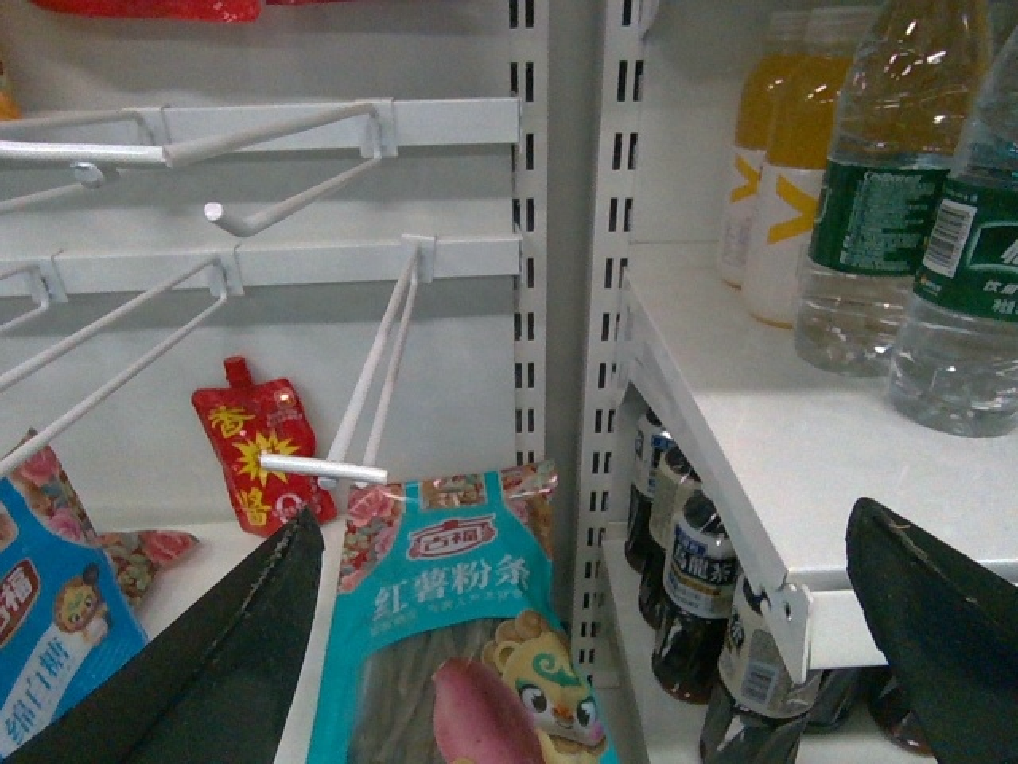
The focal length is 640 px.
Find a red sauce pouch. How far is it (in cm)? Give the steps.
Position in the image: (248, 420)
Endpoints: (220, 461), (310, 426)
Span in pixels = √((310 − 220)² + (461 − 426)²) = 97 px
Real span ≈ 8.8 cm
Depth = focal length × real span / span in pixels = 640 × 8.8 / 97 = 58.1 cm
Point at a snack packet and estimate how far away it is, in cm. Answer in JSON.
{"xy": [450, 667], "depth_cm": 42.0}
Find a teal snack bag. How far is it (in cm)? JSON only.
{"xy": [69, 627], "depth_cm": 35.7}
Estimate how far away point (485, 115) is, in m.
0.446
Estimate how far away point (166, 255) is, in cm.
46.9
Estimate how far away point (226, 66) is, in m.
0.430
